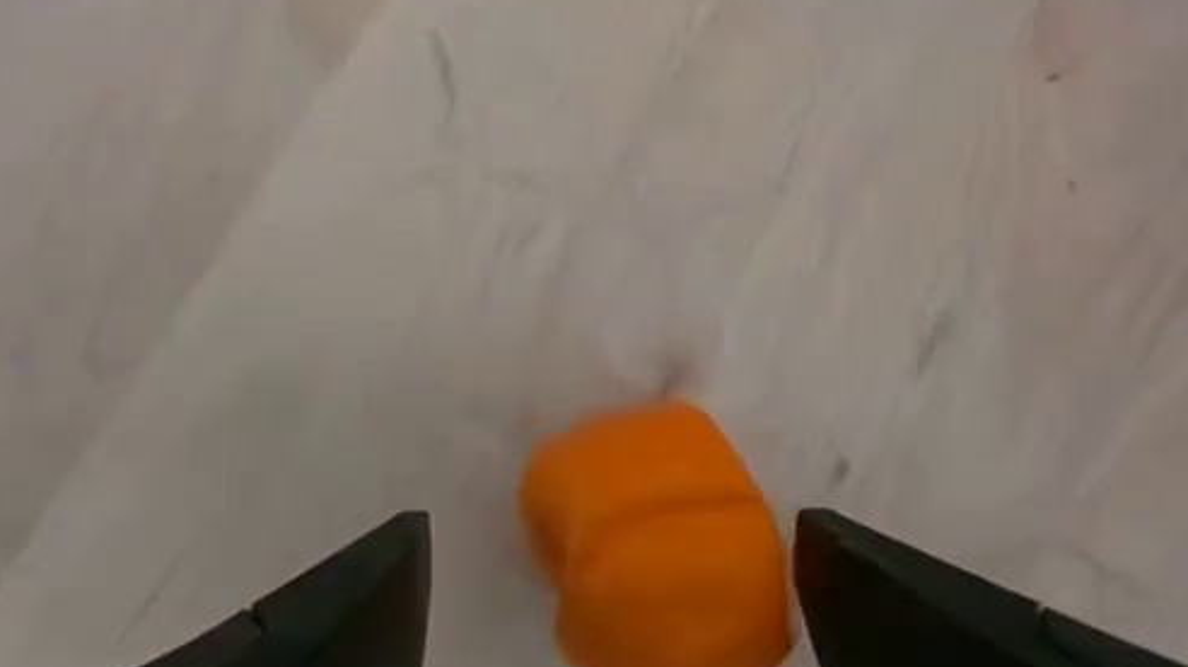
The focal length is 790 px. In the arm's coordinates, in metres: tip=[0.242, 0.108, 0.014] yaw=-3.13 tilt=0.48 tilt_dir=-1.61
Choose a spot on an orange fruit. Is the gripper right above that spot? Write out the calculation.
Orange fruit: at (657, 540)
Going straight down, the gripper lands at: (610, 543)
Error right in the image ~ 0.003 m
Error up in the image ~ 0.002 m
Image right, in the arm's axes = (cos(yaw), sin(yaw)) = (cos(-3.13), sin(-3.13)) = (-1.000, -0.012)
Image up, in the arm's axes = (-sin(yaw), cos(yaw)) = (0.012, -1.000)
Move = error right * image right + error up * image up = 0.003 * (-1.000, -0.012) + 0.002 * (0.012, -1.000) = (-0.003, -0.002) m
Target = tip + move = (0.242, 0.108) + (-0.003, -0.002) = (0.239, 0.106) m
Distance to move = sqrt((-0.003)**2 + (-0.002)**2) = 0.004 m
Lined up (within 0.02 m)? 0.004 < 0.02, so yes
